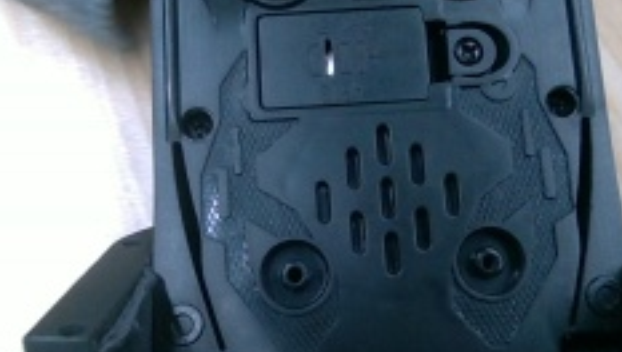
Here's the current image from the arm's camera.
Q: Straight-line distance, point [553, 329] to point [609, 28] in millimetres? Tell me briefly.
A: It's about 90 mm.
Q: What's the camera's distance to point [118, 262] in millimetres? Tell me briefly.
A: That's 81 mm.
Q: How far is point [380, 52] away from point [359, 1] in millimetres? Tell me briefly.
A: roughly 8 mm
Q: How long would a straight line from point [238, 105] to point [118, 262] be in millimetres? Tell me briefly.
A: Just about 27 mm.
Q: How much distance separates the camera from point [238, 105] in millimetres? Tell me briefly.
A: Estimated at 80 mm.
